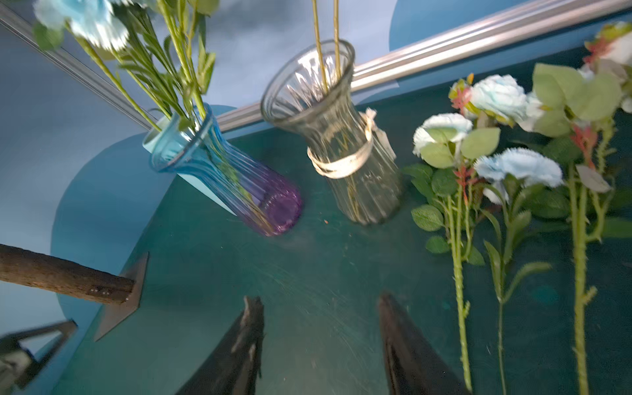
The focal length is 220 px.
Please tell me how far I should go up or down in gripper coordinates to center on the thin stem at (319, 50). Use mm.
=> up by 103
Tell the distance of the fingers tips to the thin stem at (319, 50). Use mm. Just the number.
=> 211
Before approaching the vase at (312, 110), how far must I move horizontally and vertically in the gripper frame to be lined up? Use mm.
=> left by 4, up by 59
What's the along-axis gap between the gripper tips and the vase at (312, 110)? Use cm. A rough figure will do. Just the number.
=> 13
